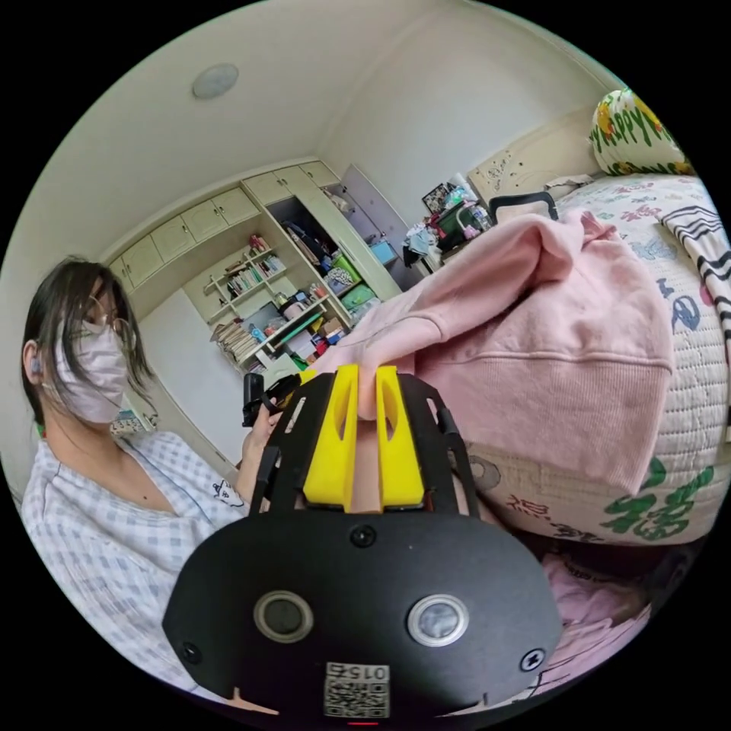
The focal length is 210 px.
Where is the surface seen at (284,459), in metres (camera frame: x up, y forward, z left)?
(-0.032, 0.068, 0.029)

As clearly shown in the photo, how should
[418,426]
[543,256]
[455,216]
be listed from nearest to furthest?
[418,426] → [543,256] → [455,216]

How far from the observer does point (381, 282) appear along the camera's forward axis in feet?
8.55

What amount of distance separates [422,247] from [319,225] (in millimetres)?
1326

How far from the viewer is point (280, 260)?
8.284 ft

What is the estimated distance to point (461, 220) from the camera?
64.08 inches

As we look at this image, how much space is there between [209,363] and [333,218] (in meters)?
2.42

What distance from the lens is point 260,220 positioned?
83.90 inches

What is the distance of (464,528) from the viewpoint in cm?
4.4

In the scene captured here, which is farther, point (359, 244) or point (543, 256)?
point (359, 244)

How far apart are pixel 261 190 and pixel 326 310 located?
181.6 centimetres

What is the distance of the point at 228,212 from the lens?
5.968 ft

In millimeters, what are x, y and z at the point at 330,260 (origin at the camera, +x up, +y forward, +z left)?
(1340, 2456, 450)

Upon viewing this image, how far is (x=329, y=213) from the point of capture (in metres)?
2.32

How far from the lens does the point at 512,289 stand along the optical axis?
0.490 feet

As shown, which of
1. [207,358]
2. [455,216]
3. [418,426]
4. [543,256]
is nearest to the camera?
[418,426]

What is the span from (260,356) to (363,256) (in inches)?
68.23

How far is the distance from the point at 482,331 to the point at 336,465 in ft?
0.59

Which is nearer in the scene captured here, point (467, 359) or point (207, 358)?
point (467, 359)

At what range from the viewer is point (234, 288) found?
2262mm

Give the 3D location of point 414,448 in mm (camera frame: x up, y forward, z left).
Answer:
(-29, 73, -17)

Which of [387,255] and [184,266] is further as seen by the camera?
[387,255]

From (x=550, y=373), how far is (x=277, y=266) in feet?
10.06
